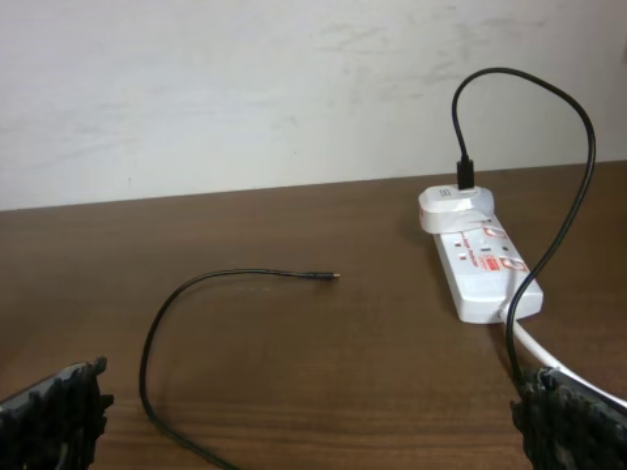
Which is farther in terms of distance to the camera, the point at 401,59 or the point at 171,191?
the point at 171,191

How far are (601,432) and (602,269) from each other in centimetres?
38.6

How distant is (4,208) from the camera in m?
0.690

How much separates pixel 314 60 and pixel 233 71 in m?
0.108

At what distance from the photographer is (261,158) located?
24.21 inches

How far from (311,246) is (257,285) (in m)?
0.084

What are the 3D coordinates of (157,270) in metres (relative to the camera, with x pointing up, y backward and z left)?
(-0.040, -0.473, 0.176)

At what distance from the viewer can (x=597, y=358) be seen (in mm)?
301

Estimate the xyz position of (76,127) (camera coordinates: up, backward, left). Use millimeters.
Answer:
(158, -611, 347)

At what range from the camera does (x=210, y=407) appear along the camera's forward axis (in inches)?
11.89

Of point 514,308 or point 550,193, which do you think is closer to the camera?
point 514,308

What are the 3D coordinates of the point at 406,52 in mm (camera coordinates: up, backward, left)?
(229, -533, -117)

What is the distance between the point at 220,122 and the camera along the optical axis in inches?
23.33

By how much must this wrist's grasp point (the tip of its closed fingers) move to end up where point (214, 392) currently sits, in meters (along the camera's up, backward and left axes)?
(-0.083, -0.220, 0.072)

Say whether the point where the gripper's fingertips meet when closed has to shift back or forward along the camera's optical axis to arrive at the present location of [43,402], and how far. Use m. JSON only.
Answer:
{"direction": "back", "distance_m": 0.021}

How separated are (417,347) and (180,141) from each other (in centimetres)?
45.1

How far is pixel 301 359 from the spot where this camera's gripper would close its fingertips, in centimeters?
24.6

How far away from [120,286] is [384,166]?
1.244 feet

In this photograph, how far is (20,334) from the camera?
400mm

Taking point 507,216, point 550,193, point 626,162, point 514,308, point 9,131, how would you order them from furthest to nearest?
point 9,131 > point 626,162 > point 550,193 > point 507,216 > point 514,308

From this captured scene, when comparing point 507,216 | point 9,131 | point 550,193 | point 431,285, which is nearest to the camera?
point 431,285

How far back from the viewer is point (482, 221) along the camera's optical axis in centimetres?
41.9

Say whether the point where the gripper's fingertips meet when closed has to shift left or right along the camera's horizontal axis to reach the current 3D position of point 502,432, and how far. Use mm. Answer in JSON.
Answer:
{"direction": "right", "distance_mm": 118}

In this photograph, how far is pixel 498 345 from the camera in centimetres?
32.4

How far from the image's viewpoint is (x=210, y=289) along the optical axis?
431mm

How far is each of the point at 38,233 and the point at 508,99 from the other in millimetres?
677
